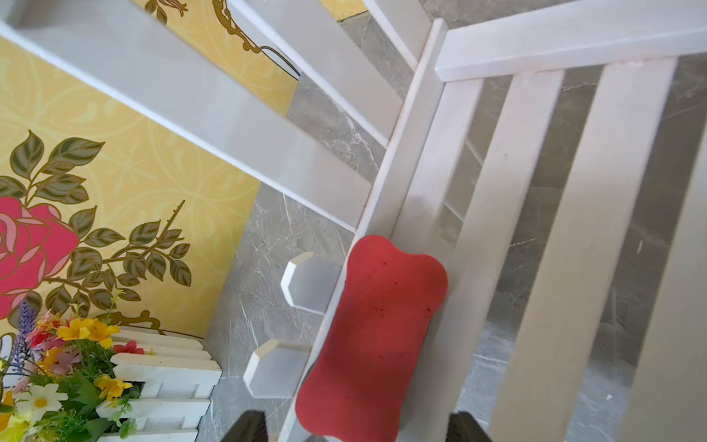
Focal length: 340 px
Question: What's the z-distance of the spot at [597, 433] from the camera?
Answer: The spot at [597, 433] sits 0.193 meters from the camera.

Question: Could you estimate how far the spot at [705, 10] is from the camera?
Answer: The depth of the spot at [705, 10] is 0.107 meters.

Question: So is the spot at [425, 424] further from the camera than 0.2 meters, would you say?
Answer: No.

Question: From where this photo was taken, how far away is the spot at [288, 181]?
Answer: Along the camera's viewing axis, the spot at [288, 181] is 0.121 meters out.

Question: Estimate the real-world distance between the spot at [705, 10] and the spot at [425, 424].
Answer: Going straight from the spot at [705, 10] to the spot at [425, 424] covers 0.153 meters.

Question: Is the spot at [658, 339] located more distant from the camera compared to the spot at [343, 382]?
Answer: No.

Question: camera to the spot at [579, 356] distance pls
Answer: Along the camera's viewing axis, the spot at [579, 356] is 0.103 meters out.

Question: Can you measure the spot at [579, 356] to the spot at [658, 339]?
Answer: The distance from the spot at [579, 356] to the spot at [658, 339] is 0.020 meters.

